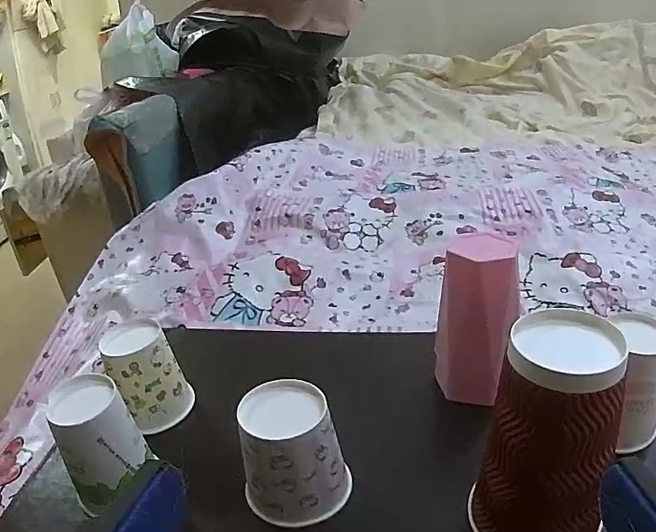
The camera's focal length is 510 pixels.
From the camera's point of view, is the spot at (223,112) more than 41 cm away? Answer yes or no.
yes

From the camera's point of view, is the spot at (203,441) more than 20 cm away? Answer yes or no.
yes

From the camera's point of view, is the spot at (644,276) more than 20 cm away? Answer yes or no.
yes

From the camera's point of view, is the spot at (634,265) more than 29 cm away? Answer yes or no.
yes

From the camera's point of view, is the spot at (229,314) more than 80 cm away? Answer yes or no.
no

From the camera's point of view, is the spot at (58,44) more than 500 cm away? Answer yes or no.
no

